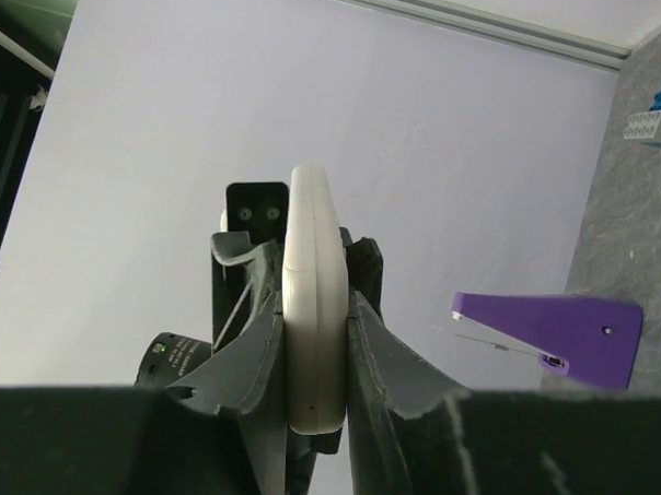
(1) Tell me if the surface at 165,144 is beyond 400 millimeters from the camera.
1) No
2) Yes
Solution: 2)
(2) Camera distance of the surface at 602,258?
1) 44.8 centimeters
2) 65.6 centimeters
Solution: 2)
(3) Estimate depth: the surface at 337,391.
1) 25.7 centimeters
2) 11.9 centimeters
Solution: 2)
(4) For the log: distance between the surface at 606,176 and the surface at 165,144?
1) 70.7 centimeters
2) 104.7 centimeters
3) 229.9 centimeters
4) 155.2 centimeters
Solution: 1)
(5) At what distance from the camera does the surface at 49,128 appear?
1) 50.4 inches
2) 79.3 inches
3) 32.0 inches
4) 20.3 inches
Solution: 3)
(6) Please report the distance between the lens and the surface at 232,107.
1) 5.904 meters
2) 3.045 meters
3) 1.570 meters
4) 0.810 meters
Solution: 4)
